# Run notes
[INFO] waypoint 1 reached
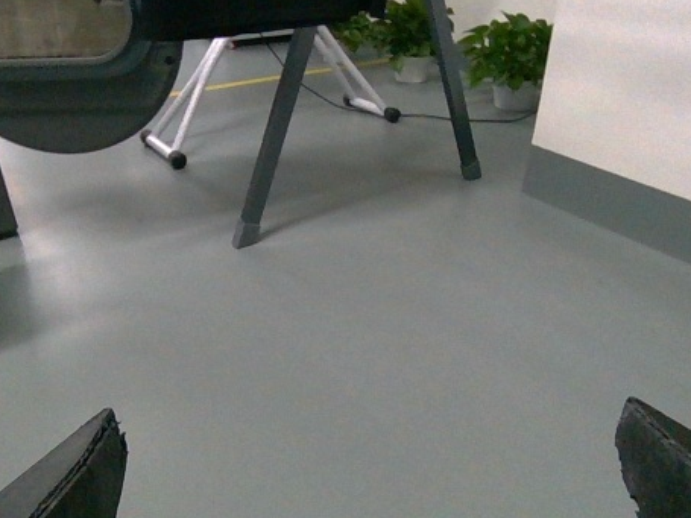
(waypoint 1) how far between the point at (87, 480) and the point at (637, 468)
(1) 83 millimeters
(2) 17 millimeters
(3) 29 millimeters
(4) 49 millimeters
1
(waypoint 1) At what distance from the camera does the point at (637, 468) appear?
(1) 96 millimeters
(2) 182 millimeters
1
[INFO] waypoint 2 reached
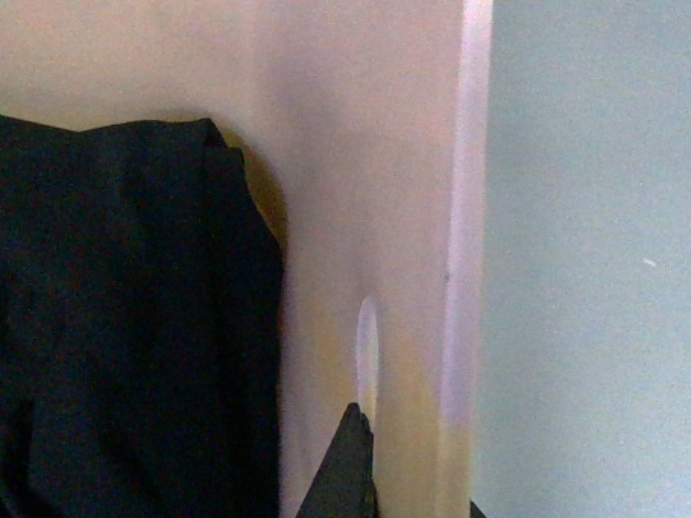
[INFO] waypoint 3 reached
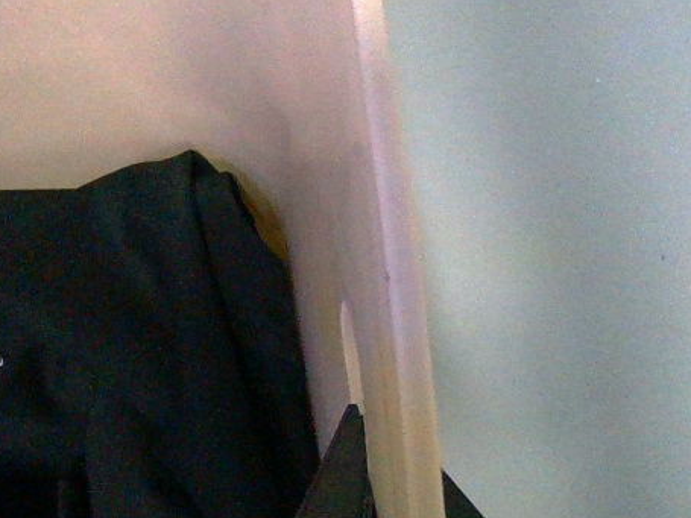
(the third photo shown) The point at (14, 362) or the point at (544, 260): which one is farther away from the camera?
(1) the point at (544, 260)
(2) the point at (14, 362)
1
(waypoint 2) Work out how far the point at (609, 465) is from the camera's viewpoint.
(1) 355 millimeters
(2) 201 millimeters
1
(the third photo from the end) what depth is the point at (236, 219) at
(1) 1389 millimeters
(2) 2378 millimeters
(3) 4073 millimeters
1
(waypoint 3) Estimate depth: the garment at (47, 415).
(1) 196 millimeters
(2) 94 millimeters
1
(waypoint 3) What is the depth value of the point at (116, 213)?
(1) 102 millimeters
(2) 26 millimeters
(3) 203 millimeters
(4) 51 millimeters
3
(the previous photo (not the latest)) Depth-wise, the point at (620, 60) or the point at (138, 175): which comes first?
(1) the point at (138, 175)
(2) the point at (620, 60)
1
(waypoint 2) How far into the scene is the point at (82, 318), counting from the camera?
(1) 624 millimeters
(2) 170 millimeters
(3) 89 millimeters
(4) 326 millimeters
2
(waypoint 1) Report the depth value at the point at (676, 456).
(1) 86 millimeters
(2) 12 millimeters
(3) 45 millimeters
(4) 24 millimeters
1
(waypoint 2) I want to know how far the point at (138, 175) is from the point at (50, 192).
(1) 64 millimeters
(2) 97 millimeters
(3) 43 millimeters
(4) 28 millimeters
4
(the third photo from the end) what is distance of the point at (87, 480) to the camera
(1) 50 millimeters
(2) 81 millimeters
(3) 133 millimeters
2
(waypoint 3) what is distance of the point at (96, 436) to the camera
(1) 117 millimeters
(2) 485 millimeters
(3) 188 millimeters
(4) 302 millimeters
3
